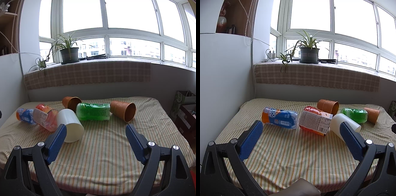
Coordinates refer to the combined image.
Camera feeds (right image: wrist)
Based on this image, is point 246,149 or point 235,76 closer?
point 246,149

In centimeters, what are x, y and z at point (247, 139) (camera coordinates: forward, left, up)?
(7.2, 4.7, -3.9)

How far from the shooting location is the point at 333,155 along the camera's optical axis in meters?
0.213

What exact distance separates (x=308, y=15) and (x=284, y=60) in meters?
1.048

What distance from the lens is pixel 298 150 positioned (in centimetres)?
23.5

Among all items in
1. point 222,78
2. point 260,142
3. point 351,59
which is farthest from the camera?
point 351,59

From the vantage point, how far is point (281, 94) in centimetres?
61.1

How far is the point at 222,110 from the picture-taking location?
332mm

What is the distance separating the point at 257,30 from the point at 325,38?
0.923 m

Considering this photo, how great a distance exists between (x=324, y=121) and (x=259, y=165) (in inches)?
8.73

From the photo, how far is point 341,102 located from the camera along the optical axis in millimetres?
590

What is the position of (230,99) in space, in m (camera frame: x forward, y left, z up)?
(0.392, 0.353, -0.013)

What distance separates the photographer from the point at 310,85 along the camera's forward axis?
56.9cm

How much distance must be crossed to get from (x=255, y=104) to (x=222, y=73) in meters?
0.242

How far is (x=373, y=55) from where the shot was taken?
1027 mm

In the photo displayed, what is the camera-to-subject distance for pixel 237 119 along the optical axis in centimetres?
33.5

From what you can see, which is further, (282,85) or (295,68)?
(282,85)
